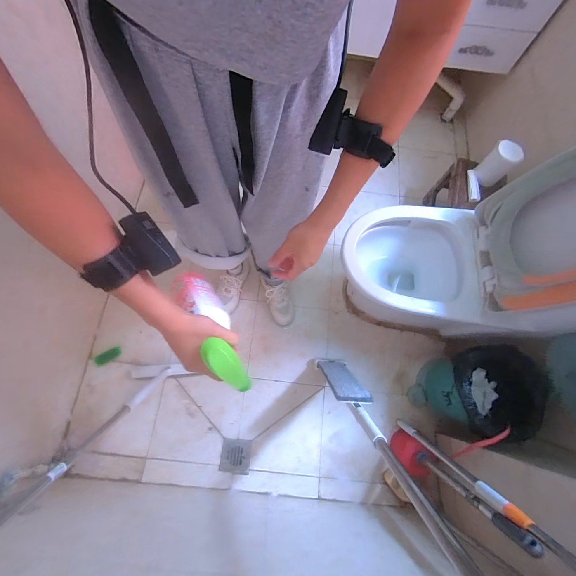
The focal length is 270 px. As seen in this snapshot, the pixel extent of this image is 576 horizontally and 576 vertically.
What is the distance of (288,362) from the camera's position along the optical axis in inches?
40.21

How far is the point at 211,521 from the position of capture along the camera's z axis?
0.717 metres

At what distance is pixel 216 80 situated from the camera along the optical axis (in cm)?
33.3

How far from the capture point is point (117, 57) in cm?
31.0

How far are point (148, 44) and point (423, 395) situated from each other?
1.184 meters

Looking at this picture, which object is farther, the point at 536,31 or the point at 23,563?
the point at 536,31

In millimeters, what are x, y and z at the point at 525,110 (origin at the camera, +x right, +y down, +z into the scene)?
(977, -728, 1125)

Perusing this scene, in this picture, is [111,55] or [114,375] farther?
[114,375]

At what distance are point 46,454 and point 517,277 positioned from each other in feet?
4.808

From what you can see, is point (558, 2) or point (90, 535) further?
point (558, 2)

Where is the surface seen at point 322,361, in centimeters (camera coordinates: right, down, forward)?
(12.9, 27.4, 102.4)

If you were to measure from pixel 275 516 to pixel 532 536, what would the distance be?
23.39 inches

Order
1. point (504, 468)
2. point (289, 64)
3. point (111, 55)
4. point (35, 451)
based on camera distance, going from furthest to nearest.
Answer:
point (35, 451) > point (504, 468) > point (111, 55) > point (289, 64)

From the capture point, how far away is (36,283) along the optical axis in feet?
2.582

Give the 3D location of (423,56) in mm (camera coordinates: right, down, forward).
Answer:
(130, -221, 262)

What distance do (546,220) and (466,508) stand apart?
823 mm

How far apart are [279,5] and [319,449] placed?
3.604 ft

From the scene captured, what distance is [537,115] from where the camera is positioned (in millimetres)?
1082

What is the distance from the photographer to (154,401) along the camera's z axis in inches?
39.41

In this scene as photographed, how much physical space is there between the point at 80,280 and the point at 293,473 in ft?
3.252

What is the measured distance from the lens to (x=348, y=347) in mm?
1075

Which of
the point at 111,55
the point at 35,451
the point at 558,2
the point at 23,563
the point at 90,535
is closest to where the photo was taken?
the point at 111,55

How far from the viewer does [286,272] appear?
463 mm
